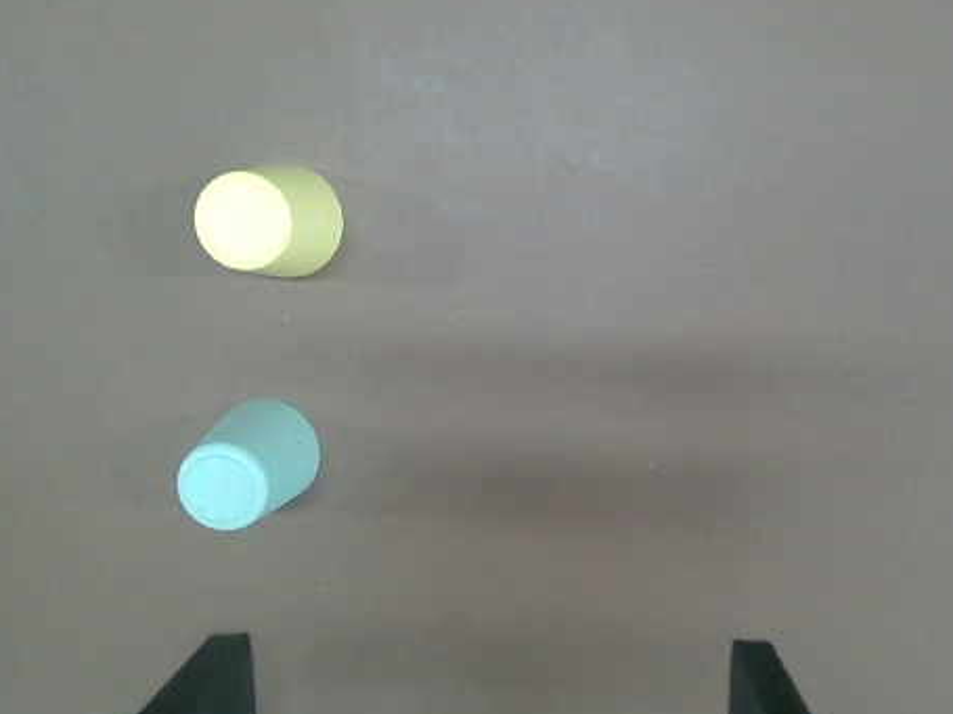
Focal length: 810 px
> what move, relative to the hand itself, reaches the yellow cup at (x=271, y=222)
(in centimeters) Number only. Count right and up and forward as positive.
(-15.0, 10.5, 31.9)
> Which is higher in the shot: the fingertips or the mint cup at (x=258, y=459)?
the mint cup at (x=258, y=459)
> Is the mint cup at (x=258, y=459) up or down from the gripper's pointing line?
down
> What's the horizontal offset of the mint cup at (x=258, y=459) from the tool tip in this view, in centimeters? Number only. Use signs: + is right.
-16.8
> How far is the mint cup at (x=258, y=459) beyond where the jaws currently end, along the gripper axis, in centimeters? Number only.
33.3
